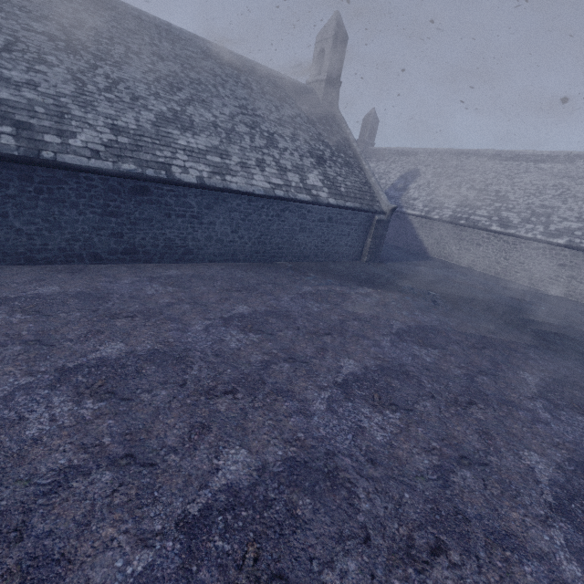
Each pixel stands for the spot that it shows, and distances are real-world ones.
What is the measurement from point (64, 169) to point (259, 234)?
6.59 m

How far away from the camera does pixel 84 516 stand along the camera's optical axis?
2902 mm

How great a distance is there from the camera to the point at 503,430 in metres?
5.20

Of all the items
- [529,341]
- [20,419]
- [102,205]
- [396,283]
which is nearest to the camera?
[20,419]

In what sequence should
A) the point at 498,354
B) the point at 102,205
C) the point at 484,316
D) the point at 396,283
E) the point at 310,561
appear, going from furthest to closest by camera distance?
1. the point at 396,283
2. the point at 484,316
3. the point at 102,205
4. the point at 498,354
5. the point at 310,561

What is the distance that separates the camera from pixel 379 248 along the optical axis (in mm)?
16891

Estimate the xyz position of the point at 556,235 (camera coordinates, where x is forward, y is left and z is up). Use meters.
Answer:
(17.48, -15.82, 3.36)

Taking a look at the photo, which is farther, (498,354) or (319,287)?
(319,287)

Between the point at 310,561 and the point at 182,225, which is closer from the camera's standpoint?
the point at 310,561

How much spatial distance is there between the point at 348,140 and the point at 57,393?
718 inches

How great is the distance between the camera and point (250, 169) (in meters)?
11.7

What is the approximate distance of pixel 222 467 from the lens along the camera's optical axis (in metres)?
3.63

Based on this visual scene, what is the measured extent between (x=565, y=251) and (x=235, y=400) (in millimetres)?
21279

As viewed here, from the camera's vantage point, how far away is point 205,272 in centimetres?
1034

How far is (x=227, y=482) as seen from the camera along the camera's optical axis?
136 inches

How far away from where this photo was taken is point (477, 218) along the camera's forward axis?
68.6ft

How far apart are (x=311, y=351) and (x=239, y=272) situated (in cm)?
547

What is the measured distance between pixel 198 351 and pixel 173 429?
194cm

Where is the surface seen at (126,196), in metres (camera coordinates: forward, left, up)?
(9.05, 5.13, 2.95)

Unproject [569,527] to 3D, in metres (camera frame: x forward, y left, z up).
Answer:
(3.68, -3.50, -2.97)

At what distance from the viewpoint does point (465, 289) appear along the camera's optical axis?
14.7 metres

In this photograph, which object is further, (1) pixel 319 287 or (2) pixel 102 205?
(1) pixel 319 287

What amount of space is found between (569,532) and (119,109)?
1404 centimetres
